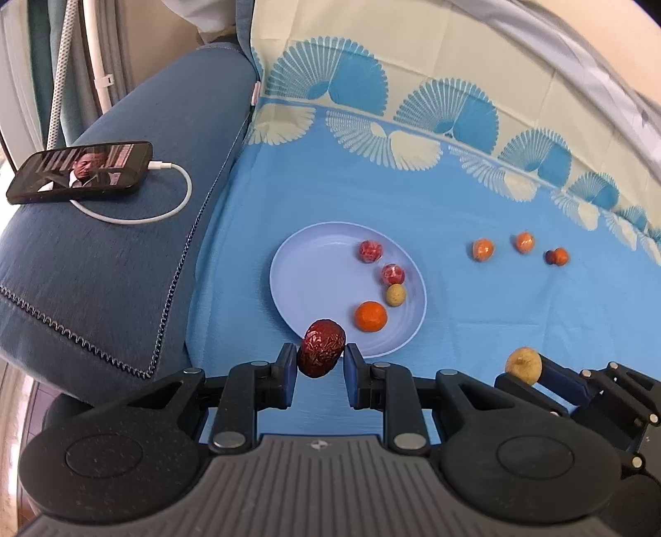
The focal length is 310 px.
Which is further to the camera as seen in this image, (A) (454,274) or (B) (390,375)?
(A) (454,274)

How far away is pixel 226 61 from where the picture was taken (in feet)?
1.542

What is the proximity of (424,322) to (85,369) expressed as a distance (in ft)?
1.236

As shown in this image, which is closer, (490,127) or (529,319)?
(529,319)

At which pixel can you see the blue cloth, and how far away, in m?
(474, 330), 0.389 m

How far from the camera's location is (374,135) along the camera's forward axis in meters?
0.622

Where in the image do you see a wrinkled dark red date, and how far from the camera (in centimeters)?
(321,348), 14.4 centimeters

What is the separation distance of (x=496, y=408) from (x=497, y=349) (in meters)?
0.366

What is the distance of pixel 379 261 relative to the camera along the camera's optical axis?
42.2cm

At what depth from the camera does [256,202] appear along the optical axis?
1.496ft

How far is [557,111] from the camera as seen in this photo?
0.538 m

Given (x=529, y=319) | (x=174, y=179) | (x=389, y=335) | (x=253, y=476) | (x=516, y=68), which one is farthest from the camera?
(x=516, y=68)

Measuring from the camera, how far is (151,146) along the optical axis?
0.254 meters

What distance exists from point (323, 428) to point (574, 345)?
0.453 meters

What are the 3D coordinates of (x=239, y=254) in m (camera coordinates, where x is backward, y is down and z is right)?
(-0.392, -0.028, -0.107)

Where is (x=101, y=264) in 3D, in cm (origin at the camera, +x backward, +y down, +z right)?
(-20.4, -0.9, -17.9)

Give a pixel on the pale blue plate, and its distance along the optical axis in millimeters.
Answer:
(313, 272), 394 millimeters

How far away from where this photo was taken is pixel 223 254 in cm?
38.6

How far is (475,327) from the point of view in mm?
393

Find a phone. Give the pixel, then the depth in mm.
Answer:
(80,171), 211 mm

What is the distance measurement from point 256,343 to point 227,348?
1.33 inches
